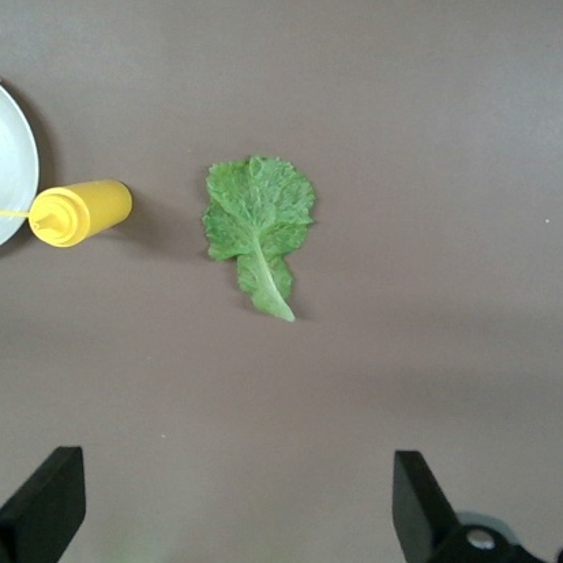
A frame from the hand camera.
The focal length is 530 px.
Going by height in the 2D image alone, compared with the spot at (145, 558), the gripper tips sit higher.
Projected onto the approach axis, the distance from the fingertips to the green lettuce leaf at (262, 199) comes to 387 millimeters.
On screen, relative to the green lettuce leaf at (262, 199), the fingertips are lower.
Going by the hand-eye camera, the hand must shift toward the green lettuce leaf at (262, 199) up.
